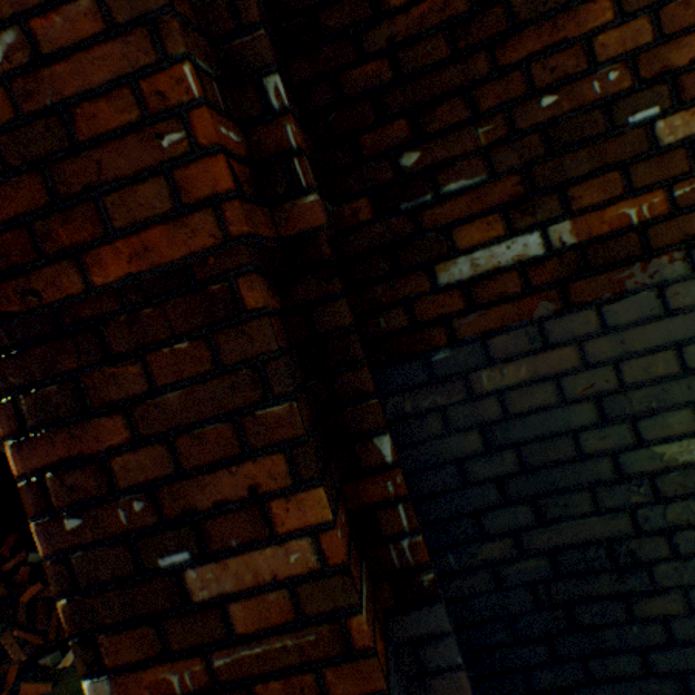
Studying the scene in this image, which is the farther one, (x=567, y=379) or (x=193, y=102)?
(x=567, y=379)

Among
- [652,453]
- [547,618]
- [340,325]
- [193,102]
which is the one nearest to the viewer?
[193,102]

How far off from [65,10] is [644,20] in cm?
146

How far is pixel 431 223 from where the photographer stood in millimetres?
1596

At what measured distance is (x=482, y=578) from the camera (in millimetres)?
1712

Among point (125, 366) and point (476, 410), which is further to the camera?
point (476, 410)

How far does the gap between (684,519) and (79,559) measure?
5.61ft

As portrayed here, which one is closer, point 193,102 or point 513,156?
point 193,102

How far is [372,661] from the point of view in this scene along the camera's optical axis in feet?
3.47

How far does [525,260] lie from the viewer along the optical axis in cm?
158

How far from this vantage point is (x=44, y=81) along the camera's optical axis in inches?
36.2

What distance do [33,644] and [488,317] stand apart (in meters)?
6.24

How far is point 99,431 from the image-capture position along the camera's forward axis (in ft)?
3.45

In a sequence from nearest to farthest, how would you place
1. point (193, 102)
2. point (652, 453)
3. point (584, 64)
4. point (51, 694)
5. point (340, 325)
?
point (193, 102) < point (340, 325) < point (584, 64) < point (652, 453) < point (51, 694)

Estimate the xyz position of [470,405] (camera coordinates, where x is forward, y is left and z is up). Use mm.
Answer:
(1659, -399, -189)

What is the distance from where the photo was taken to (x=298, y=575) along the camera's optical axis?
3.46 ft

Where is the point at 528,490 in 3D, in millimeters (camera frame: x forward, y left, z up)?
(1672, -590, -467)

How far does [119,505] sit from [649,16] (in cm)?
186

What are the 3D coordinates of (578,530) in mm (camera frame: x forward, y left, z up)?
(1665, -742, -591)

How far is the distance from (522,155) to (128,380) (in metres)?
1.29

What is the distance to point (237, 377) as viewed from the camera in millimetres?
1033

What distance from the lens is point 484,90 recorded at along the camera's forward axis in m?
1.50

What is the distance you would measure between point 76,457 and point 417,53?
4.78 ft
